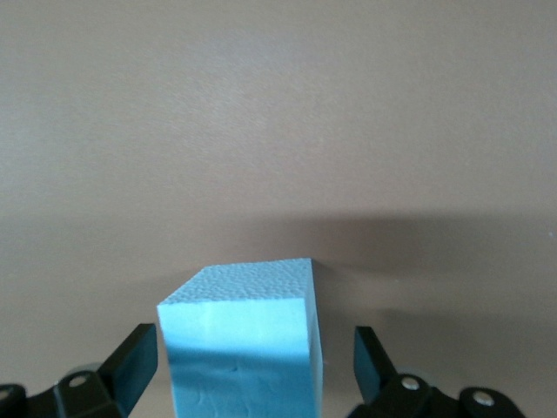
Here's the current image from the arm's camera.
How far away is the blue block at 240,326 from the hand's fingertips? around 42 millimeters
